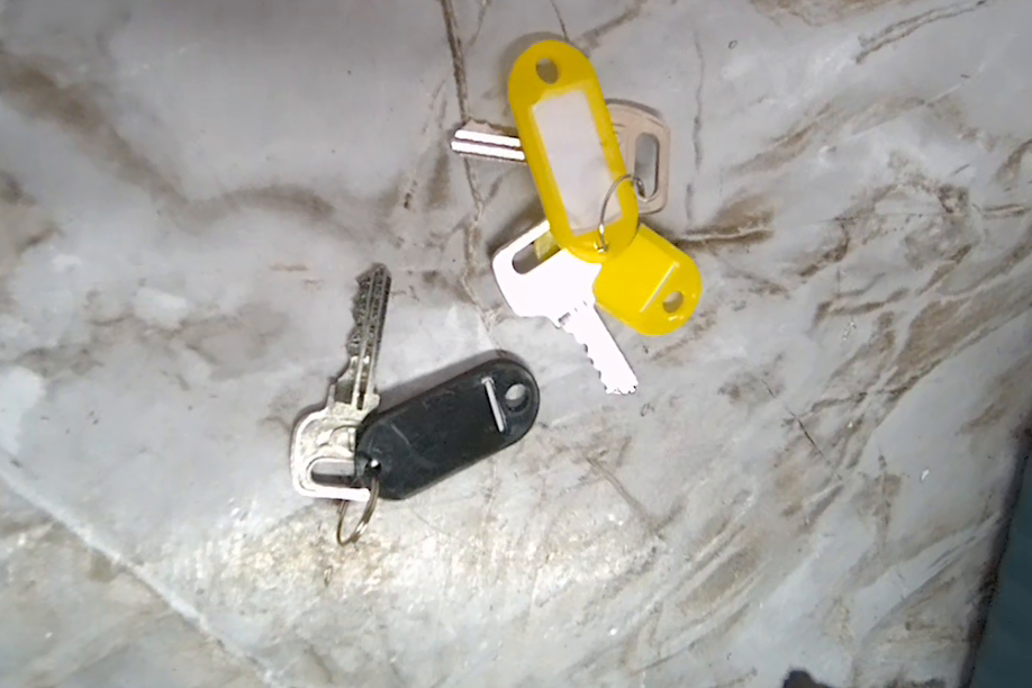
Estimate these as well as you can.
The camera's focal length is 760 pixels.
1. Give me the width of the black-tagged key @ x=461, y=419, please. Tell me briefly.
From the image, the width of the black-tagged key @ x=461, y=419 is estimated at 21mm.
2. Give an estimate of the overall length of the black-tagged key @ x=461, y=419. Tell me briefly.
In the real world, the longest dimension of the black-tagged key @ x=461, y=419 is about 48mm.
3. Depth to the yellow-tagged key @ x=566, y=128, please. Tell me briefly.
Seen from the camera, the yellow-tagged key @ x=566, y=128 lies at a depth of 172mm.
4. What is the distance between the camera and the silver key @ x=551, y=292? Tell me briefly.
From the viewpoint of this photo, the silver key @ x=551, y=292 is 186mm away.
